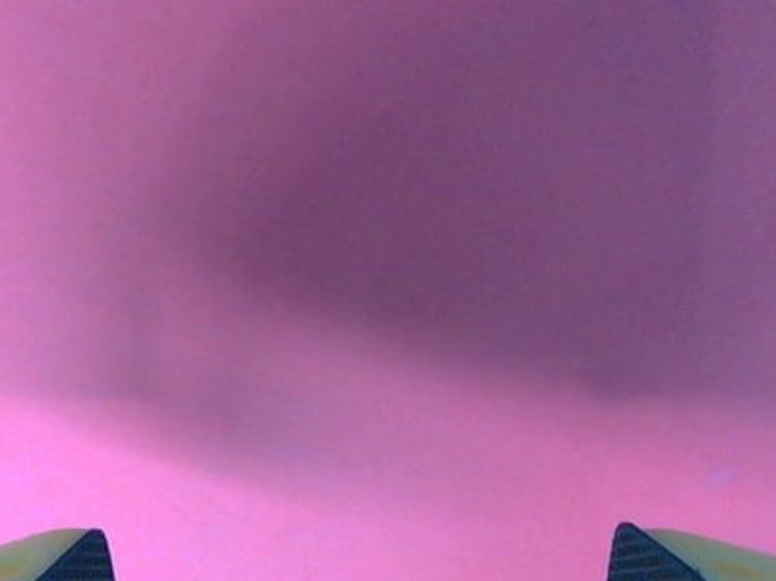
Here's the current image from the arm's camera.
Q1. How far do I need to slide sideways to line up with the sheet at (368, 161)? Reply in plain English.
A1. Close to 0.1 centimetres right.

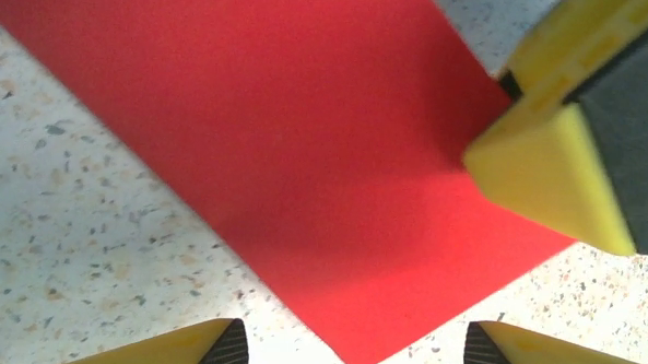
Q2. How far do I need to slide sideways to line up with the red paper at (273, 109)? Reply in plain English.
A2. Close to 2.5 centimetres left.

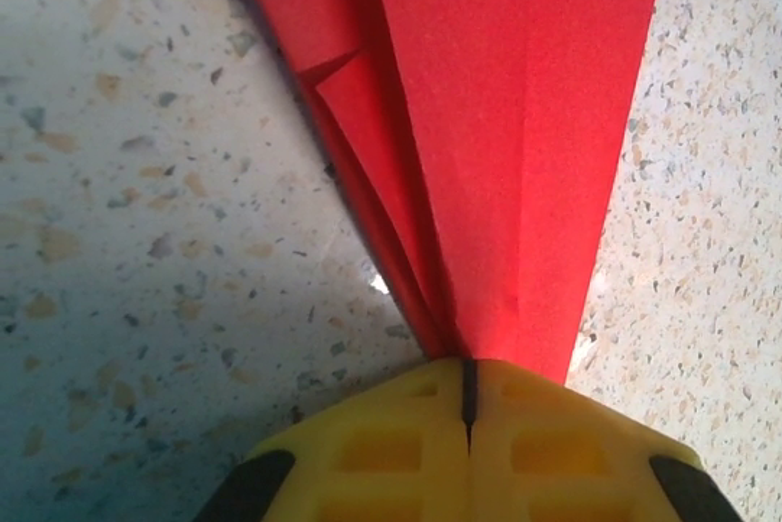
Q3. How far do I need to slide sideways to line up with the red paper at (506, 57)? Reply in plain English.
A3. Close to 0.5 centimetres right.

